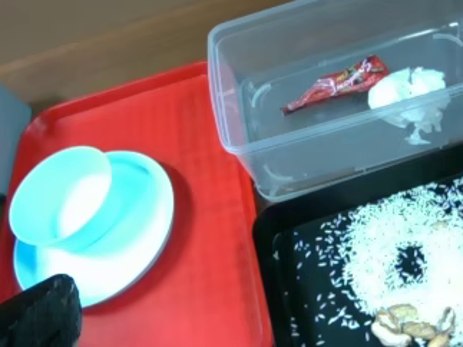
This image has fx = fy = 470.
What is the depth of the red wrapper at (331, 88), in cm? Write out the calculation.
Real size ~ 13.2 cm
Endpoints: (282, 110), (385, 66)
Size in pixels = sqrt((385 - 282)**2 + (110 - 66)**2) = 112 px
Distance = focal length * real size / size in pixels = 470 * 13.2 / 112 = 55.4 cm
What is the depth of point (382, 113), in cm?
42.1
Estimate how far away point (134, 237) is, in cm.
49.4
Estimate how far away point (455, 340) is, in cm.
38.5
